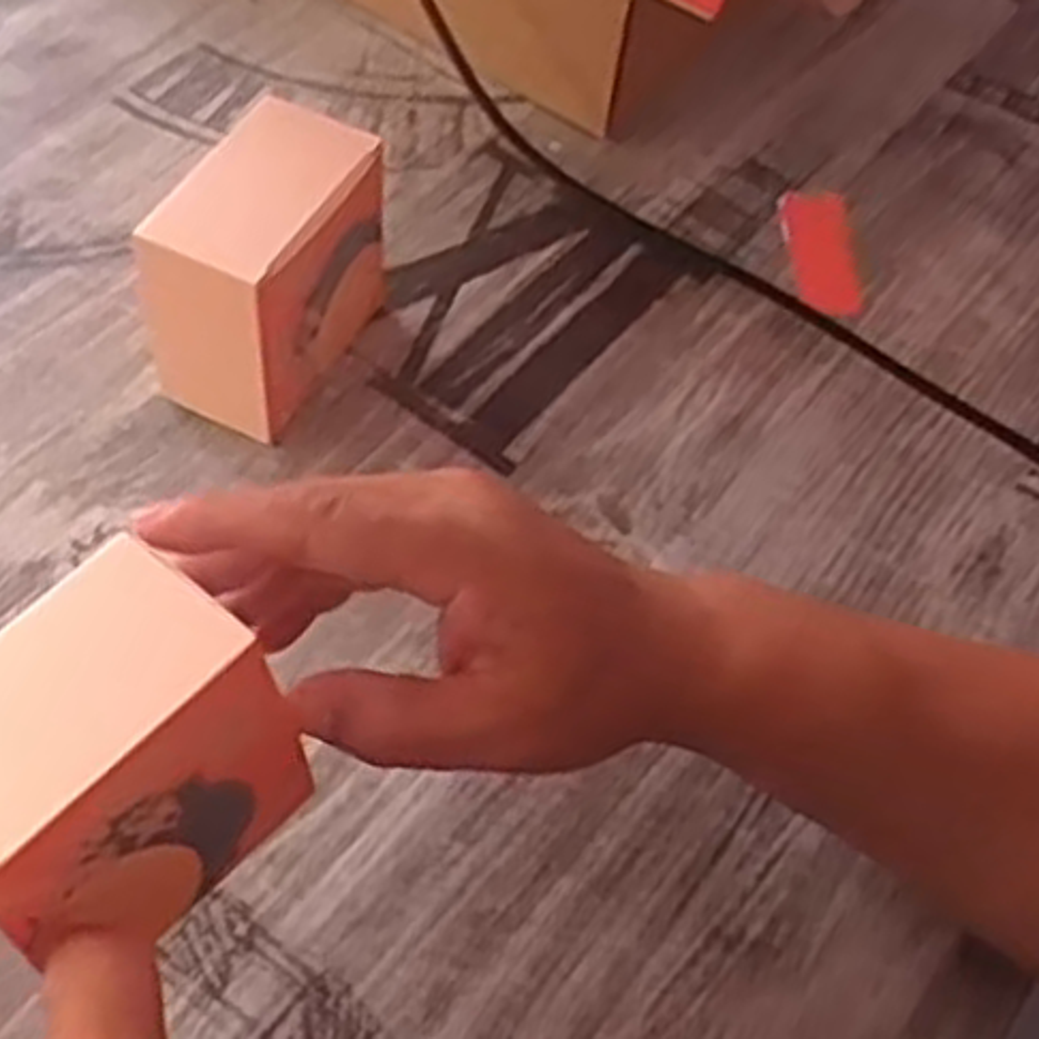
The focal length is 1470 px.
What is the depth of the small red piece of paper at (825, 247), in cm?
63.5
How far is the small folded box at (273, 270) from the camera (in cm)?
54.7
